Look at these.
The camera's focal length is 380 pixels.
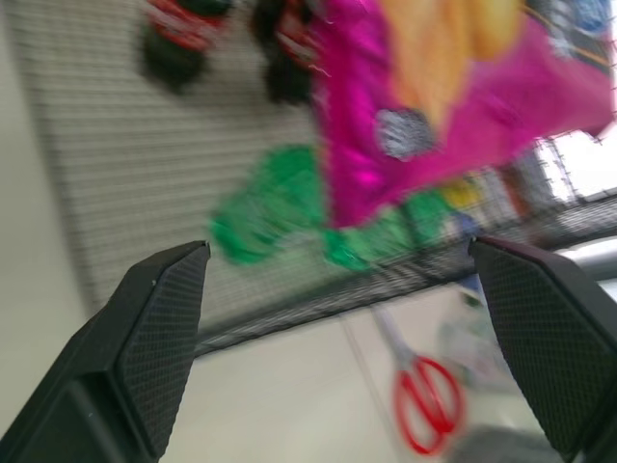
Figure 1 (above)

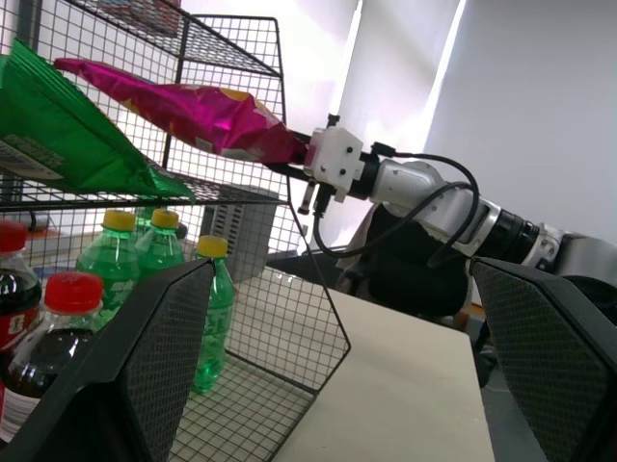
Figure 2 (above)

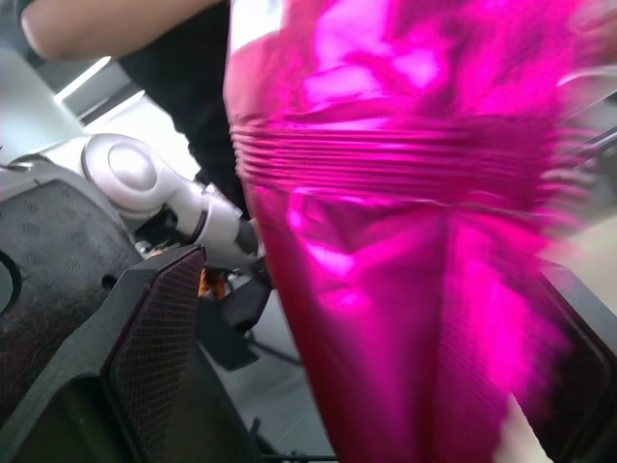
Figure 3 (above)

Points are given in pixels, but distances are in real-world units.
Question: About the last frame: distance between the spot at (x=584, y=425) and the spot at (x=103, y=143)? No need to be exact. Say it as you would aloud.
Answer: Three hundred six millimetres.

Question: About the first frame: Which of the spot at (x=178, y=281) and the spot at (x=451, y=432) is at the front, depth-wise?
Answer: The spot at (x=178, y=281).

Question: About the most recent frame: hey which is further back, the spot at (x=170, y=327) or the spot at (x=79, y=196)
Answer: The spot at (x=79, y=196).

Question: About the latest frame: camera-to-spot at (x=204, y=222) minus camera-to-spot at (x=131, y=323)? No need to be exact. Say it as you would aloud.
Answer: Two hundred eighty-six millimetres.

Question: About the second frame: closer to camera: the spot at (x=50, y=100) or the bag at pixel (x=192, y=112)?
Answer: The spot at (x=50, y=100).

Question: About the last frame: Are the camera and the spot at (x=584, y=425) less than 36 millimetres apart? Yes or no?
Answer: No.

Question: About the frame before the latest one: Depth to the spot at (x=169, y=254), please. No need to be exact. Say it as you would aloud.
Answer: Four hundred thirteen millimetres.

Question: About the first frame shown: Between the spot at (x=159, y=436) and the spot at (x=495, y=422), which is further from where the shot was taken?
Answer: The spot at (x=495, y=422).

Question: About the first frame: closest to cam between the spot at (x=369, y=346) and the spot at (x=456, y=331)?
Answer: The spot at (x=369, y=346).

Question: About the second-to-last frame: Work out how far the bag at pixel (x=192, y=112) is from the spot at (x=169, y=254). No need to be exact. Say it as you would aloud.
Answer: One hundred ninety-two millimetres.

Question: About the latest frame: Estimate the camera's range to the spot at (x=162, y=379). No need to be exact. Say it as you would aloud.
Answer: Seventy-four millimetres.

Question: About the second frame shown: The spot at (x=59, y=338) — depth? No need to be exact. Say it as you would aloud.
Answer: Two hundred sixteen millimetres.

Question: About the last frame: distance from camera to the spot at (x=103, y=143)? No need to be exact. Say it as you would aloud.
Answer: Two hundred seventy-eight millimetres.

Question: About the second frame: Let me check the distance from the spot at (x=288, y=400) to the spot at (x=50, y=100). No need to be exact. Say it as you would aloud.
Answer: Three hundred fifty-nine millimetres.

